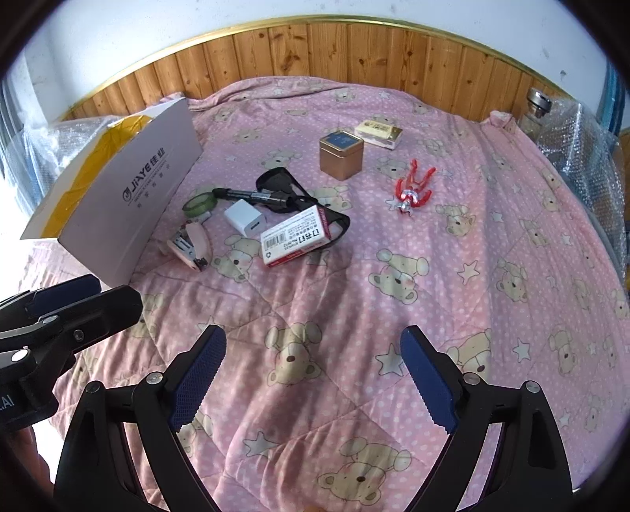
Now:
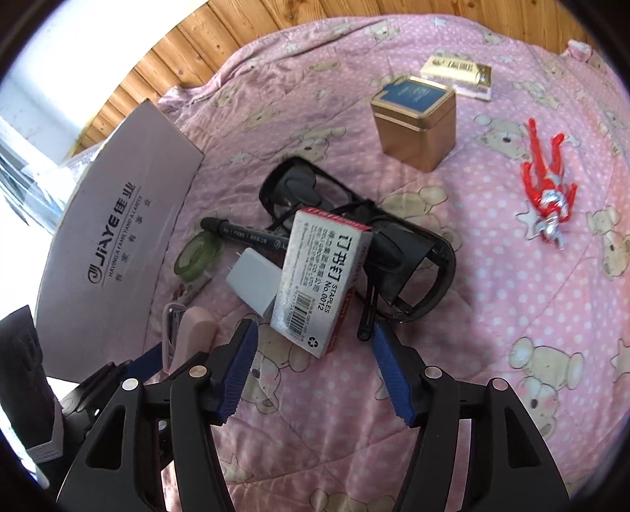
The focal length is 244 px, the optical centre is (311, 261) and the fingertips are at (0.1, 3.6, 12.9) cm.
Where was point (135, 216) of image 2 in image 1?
[159, 171]
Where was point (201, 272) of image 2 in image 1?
[204, 212]
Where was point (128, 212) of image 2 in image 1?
[156, 167]
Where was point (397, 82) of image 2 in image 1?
[337, 133]
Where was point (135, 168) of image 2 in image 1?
[169, 141]
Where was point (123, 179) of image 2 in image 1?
[159, 145]
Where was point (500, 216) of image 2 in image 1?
[376, 200]
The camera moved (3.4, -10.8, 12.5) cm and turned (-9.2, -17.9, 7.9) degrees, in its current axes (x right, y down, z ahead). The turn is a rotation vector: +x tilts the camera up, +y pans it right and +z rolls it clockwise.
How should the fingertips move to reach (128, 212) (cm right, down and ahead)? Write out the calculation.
In image 1: (156, 167)
Lens distortion: large, but it mostly cancels out here
Without the rotation = (156, 167) rotated by (9.2, 17.9, -7.9) degrees = (229, 152)
Disparity in x = 229 - 128 = 101 px
Pixels from centre = 229 - 311 = -82 px
Depth = (focal length × move right - pixels from centre × move ahead) / disparity = (244 × 3.4 - (-82) × 12.5) / 101 = (829.6 - (-1025)) / 101 = 1854.6 / 101 = 18.4 cm
Right of the camera ≈ -17.9 cm
Down from the camera ≈ -4.7 cm
From the fingertips = (right, down, depth) - fingertips = (-17.9, -4.7, 18.4) - (0.1, 3.6, 12.9) = (-18.0, -8.3, 5.5) cm
Between the fingers? no
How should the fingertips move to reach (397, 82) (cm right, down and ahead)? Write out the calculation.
In image 1: (337, 133)
Lens distortion: too large to triangulate
Estimated depth ≈ 13.1 cm
Right of the camera ≈ 6.1 cm
Down from the camera ≈ -12.8 cm
From the fingertips = (right, down, depth) - fingertips = (6.1, -12.8, 13.1) - (0.1, 3.6, 12.9) = (6.0, -16.4, 0.2) cm
Between the fingers? no
